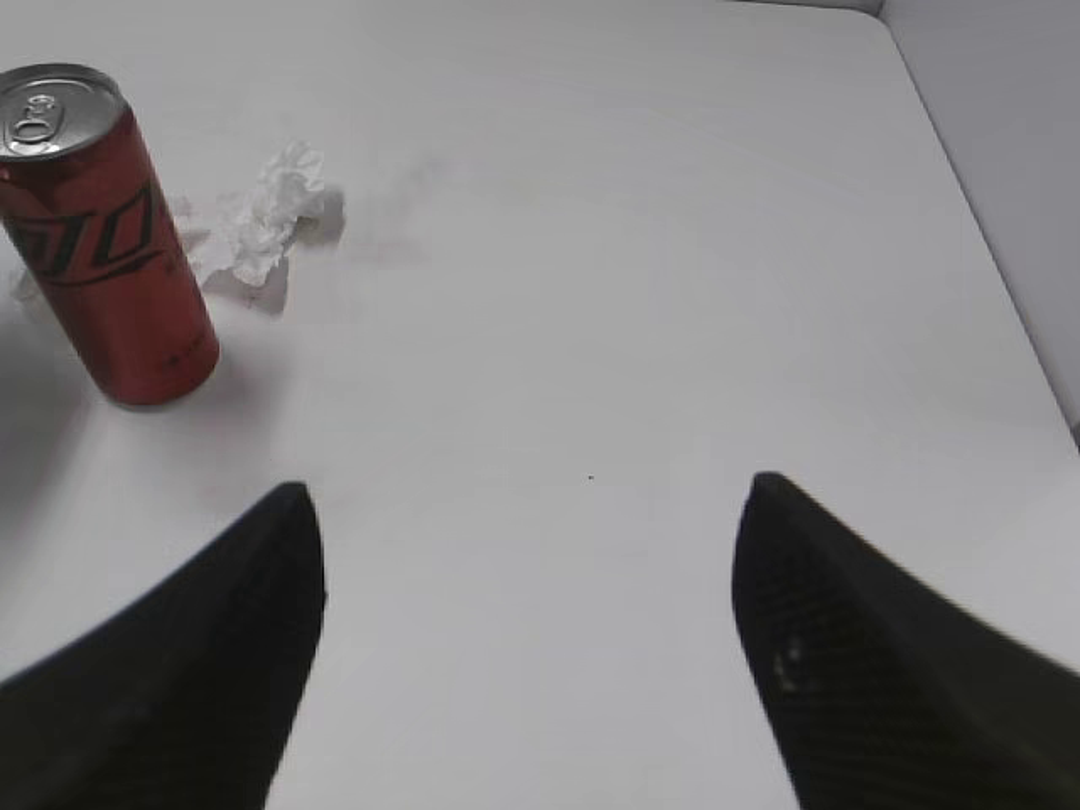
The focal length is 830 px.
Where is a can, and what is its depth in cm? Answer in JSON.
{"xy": [85, 211], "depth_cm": 29.0}
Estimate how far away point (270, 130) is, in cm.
50.2
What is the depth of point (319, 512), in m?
0.348
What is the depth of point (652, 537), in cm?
35.3
